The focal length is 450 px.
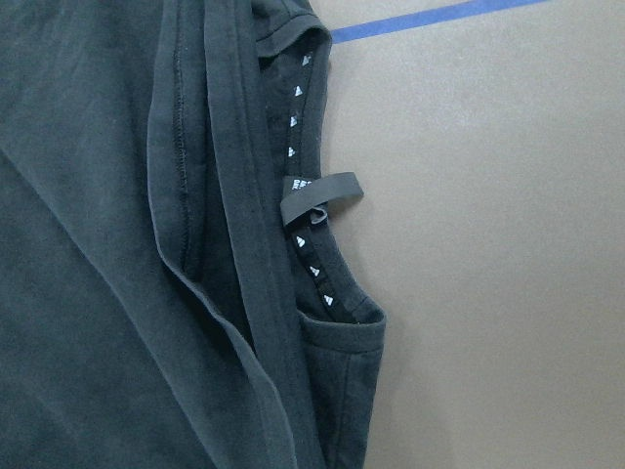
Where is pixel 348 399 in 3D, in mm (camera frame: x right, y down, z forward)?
(19, 90, 244)

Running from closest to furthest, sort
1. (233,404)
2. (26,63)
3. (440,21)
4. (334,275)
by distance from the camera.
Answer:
(233,404)
(334,275)
(440,21)
(26,63)

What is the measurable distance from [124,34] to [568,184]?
0.31 metres

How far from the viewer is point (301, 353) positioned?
248 millimetres

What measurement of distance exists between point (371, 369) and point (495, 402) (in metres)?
0.07

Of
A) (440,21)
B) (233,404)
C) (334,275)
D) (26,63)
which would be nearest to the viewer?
(233,404)

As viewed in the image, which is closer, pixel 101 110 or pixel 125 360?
pixel 125 360

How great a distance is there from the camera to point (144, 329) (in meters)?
0.25

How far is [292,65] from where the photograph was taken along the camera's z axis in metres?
0.29

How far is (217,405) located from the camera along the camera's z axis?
0.782 ft

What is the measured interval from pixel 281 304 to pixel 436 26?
197mm

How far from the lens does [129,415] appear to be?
27.2 centimetres

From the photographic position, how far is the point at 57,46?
1.076ft

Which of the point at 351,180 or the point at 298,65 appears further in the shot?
the point at 298,65

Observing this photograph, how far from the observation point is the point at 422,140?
0.895 ft

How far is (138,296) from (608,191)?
0.874 ft

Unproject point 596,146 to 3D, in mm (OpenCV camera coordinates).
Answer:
(159, -49, 254)

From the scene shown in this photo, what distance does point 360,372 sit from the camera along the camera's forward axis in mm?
244

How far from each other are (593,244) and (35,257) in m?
0.34

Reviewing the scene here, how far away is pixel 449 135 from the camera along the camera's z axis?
27.0cm

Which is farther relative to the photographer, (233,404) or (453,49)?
(453,49)

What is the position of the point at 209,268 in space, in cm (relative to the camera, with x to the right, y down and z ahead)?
(-6.3, 2.1, 27.4)

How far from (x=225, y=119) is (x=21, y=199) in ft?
0.53
